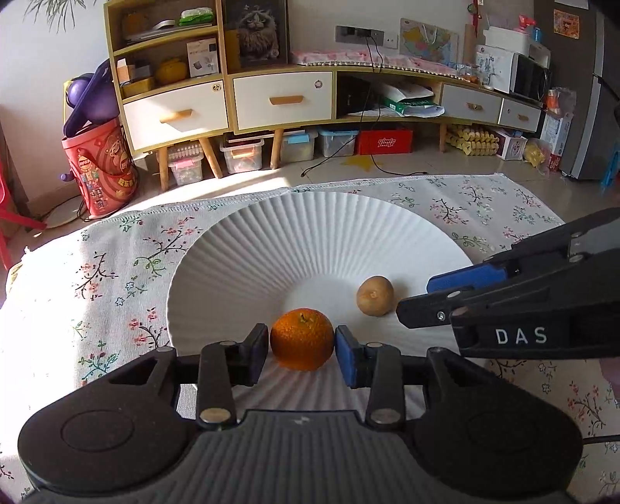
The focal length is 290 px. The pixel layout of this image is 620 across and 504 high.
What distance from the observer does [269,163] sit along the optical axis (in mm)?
1121

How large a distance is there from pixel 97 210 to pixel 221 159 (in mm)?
551

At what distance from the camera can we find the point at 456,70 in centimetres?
103.8

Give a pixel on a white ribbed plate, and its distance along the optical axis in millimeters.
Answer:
(310,240), 238 millimeters

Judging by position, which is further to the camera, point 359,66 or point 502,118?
point 502,118

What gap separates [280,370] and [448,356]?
0.097m

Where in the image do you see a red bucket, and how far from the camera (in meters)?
(103, 166), 0.841 meters

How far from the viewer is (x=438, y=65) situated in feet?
3.322

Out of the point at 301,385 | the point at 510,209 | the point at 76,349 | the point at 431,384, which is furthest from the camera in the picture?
the point at 510,209

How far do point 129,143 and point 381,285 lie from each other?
1.030 meters

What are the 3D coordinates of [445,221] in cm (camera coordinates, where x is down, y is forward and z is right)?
(-5.0, 30.1, 16.5)

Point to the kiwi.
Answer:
[374, 295]

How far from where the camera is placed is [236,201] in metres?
0.313

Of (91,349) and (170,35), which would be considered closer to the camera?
(91,349)

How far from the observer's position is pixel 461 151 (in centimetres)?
132.4

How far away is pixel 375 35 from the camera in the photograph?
1.010 m

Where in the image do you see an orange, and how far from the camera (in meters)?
(302, 338), 0.136 meters

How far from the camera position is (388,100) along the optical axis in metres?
1.076

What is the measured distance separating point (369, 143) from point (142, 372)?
127.8 cm

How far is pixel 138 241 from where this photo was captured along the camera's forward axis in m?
0.259

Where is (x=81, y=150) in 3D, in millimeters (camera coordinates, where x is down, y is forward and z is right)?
(-417, 755, -793)
